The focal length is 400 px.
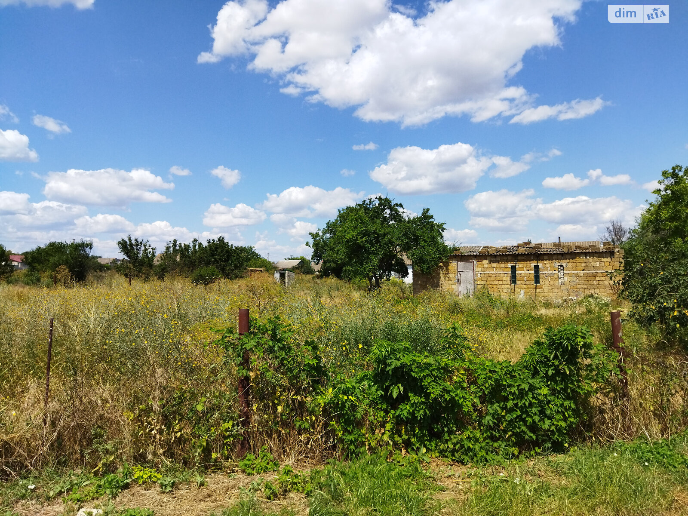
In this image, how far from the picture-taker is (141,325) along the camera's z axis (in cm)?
650

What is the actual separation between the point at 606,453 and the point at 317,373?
120 inches

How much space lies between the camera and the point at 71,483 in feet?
11.8

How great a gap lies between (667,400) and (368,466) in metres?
3.58

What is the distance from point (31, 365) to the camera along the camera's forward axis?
5.20 m

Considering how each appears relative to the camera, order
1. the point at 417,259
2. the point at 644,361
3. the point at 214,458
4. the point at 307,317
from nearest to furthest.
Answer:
1. the point at 214,458
2. the point at 644,361
3. the point at 307,317
4. the point at 417,259

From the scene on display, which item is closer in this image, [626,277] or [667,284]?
[667,284]

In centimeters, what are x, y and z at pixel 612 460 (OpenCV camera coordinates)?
(259, 195, 384)

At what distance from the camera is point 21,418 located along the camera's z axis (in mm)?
3887

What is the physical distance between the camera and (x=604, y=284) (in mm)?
18406

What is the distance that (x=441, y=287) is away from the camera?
21.8m

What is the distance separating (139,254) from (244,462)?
2616 centimetres

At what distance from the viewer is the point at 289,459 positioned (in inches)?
155

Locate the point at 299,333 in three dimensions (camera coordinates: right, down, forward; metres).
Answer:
(-0.60, 1.03, 5.44)

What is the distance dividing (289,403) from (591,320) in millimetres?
9150

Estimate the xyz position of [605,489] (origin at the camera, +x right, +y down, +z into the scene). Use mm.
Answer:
(2232, 1978, 3412)

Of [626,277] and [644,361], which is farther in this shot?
[626,277]

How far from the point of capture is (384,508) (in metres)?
3.16

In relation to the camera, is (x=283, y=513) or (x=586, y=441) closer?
(x=283, y=513)

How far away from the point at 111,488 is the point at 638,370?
5714mm

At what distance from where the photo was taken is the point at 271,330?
4.22 meters

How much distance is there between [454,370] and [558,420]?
1.15 m

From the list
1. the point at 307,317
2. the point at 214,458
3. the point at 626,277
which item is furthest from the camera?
the point at 626,277
